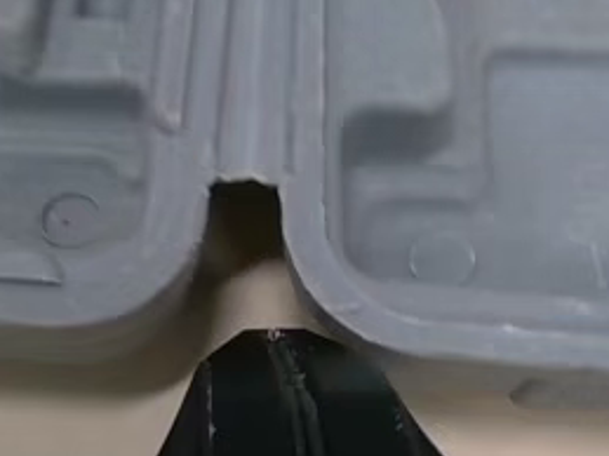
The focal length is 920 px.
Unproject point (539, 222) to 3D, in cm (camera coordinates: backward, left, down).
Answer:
(-10.9, -2.7, -0.1)

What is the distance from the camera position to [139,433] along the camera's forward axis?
0.314 ft

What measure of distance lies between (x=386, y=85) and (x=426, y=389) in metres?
0.035

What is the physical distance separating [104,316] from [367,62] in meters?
0.045

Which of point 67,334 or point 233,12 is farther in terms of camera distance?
point 233,12

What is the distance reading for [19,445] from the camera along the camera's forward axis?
0.306 feet

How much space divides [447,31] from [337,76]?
0.019 metres

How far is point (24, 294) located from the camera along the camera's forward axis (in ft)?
0.291

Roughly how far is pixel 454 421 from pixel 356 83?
0.040m

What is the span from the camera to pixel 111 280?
0.090 m

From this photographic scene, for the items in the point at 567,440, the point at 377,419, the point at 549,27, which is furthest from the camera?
the point at 549,27

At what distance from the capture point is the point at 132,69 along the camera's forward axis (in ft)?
0.361

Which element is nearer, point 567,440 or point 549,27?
point 567,440

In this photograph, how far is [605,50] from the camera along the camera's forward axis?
12.2cm

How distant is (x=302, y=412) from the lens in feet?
0.257

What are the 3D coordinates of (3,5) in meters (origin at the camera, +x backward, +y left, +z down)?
(-0.112, 0.038, -0.028)

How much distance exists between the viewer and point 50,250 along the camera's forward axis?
4.01 inches

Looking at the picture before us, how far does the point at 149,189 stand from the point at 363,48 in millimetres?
32

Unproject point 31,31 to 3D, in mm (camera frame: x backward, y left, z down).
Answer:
(-111, 34, -24)

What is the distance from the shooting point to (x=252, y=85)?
0.350ft

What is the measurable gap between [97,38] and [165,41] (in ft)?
0.033

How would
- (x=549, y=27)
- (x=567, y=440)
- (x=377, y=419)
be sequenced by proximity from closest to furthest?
(x=377, y=419)
(x=567, y=440)
(x=549, y=27)

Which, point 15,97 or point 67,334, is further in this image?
point 15,97
